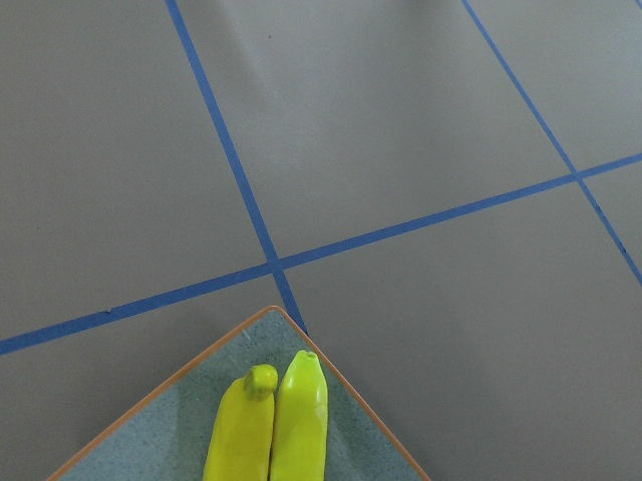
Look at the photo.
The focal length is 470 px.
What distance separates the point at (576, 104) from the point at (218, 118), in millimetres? Somewhere around 482 millimetres.
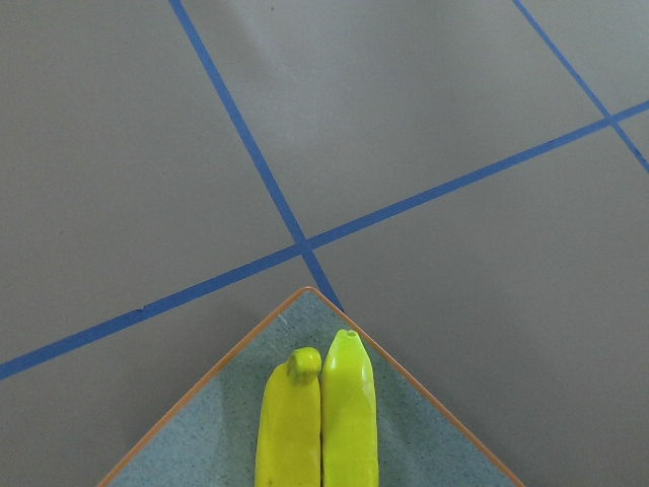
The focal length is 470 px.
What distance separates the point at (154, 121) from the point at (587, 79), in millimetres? Somewhere around 489 millimetres.
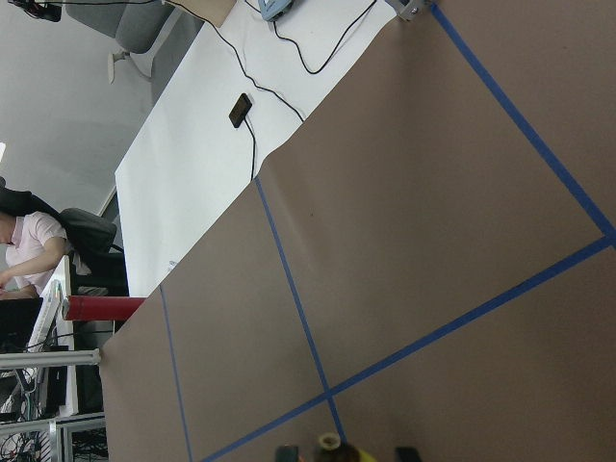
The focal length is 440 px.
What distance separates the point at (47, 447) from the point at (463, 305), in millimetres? Somewhere around 1757 millimetres.
